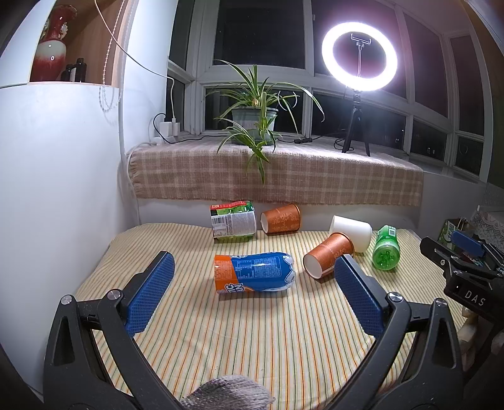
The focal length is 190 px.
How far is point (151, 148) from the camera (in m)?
0.48
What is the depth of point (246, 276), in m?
0.27
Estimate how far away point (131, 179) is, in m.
0.47
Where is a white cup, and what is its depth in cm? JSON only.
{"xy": [359, 232], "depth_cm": 36.7}
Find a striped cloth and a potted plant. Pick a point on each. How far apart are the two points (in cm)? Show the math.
Striped cloth: at (315, 174), depth ≈ 46.7 cm
Potted plant: at (252, 107), depth ≈ 50.7 cm
Offset across the image ≈ 25.3 cm
Depth offset = 50.7 - 46.7 = 4.0 cm
Distance = √(offset across the image² + depth offset²) = √(25.3² + 4.0²) = 25.6 cm
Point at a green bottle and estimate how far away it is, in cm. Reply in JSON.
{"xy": [387, 251], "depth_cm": 31.3}
